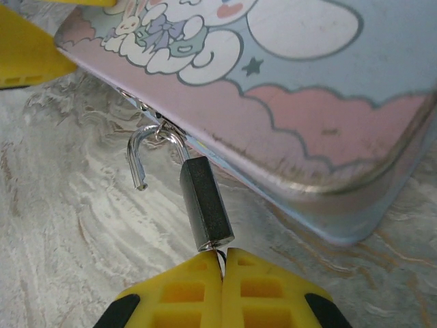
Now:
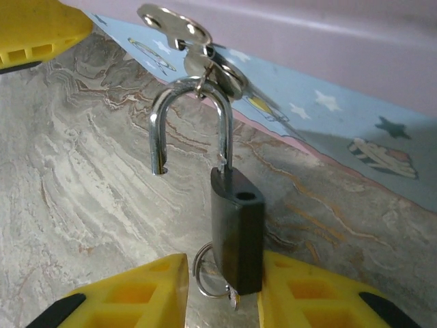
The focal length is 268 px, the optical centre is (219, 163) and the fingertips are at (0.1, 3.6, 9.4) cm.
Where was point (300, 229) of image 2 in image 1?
[352, 256]
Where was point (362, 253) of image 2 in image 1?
[415, 277]
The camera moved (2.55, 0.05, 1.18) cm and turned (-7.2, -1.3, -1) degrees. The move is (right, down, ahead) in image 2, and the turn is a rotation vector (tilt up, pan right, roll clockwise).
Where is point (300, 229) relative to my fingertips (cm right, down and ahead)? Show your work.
In image 1: (352, 256)
Lens distortion: small
With the camera's turn undone = (352, 256) rotated by (7.2, 1.3, 1) degrees = (353, 223)
Shift in x = 353 - 300 = 53 px
Pixels from centre = 353 - 219 = 134 px
Depth = (focal length * move right - pixels from centre * move ahead) / shift = (268 * 2.55 - 134 * 1.18) / 53 = (683.4 - 158.12) / 53 = 525.28 / 53 = 9.9 cm
Right of the camera = (x - centre x) * depth / focal length = (300 - 219) * 9.9 / 268 = 3.0 cm
Down from the camera = (y - centre y) * depth / focal length = (229 - 163) * 9.9 / 268 = 2.4 cm
Offset = (right, down, depth) - fingertips = (3.0, 2.4, 9.9) - (0.1, 3.6, 9.4) = (2.9, -1.2, 0.5) cm
Between the fingers? maybe
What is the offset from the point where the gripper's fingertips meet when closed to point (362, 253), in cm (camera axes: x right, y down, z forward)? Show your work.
In image 1: (415, 277)
Lens distortion: small
With the camera's turn undone = (415, 277) rotated by (7.2, 1.3, 1) degrees = (414, 244)
Shift in x = 414 - 362 = 52 px
Pixels from centre = 414 - 219 = 195 px
Depth = (focal length * move right - pixels from centre * move ahead) / shift = (268 * 2.55 - 195 * 1.18) / 52 = (683.4 - 230.1) / 52 = 453.3 / 52 = 8.7 cm
Right of the camera = (x - centre x) * depth / focal length = (362 - 219) * 8.7 / 268 = 4.6 cm
Down from the camera = (y - centre y) * depth / focal length = (253 - 163) * 8.7 / 268 = 2.9 cm
Offset = (right, down, depth) - fingertips = (4.6, 2.9, 8.7) - (0.1, 3.6, 9.4) = (4.5, -0.7, -0.7) cm
Between the fingers? maybe
